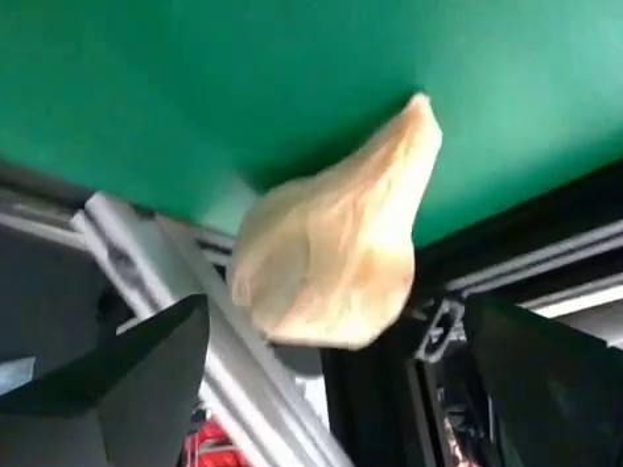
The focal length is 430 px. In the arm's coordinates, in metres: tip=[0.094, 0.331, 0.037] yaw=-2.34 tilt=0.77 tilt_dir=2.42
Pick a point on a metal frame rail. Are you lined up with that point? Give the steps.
Metal frame rail: at (251, 377)
Going straight down, the gripper lands at: (332, 167)
Gap right in the image ≈ -0.026 m
Gap up in the image ≈ -0.022 m
Image right, in the arm's axes = (cos(yaw), sin(yaw)) = (cos(-2.34), sin(-2.34)) = (-0.696, -0.718)
Image up, in the arm's axes = (-sin(yaw), cos(yaw)) = (0.718, -0.696)
Move = gap right × image right + gap up × image up = -0.026 × (-0.696, -0.718) + (-0.022) × (0.718, -0.696) = (0.002, 0.034) m
New position = tip + move = (0.094, 0.331) + (0.002, 0.034) = (0.096, 0.365) m
Distance to move = √(0.002² + 0.034²) = 0.034 m
Lined up (within 0.02 m)? 0.034 ≥ 0.02, so no
